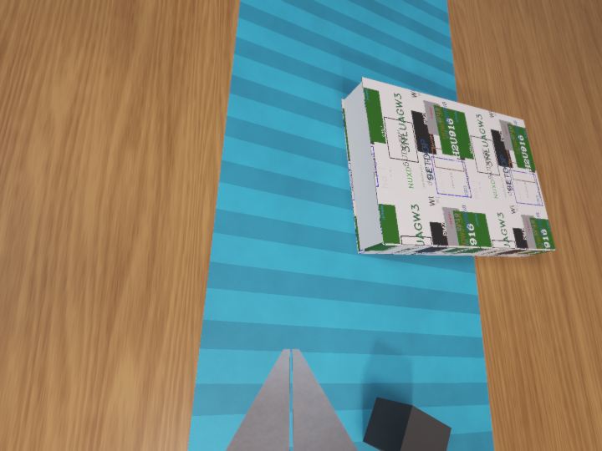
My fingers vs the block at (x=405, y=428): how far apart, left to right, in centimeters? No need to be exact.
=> Right 7 centimeters
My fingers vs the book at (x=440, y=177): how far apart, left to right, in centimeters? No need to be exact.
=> Right 13 centimeters
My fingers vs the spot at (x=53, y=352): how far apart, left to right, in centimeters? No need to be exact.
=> Left 13 centimeters
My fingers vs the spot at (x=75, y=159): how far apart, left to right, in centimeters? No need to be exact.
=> Left 13 centimeters
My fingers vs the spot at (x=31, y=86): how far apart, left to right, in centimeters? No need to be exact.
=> Left 16 centimeters
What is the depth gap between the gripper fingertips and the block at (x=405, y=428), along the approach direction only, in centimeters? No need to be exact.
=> About 8 centimeters
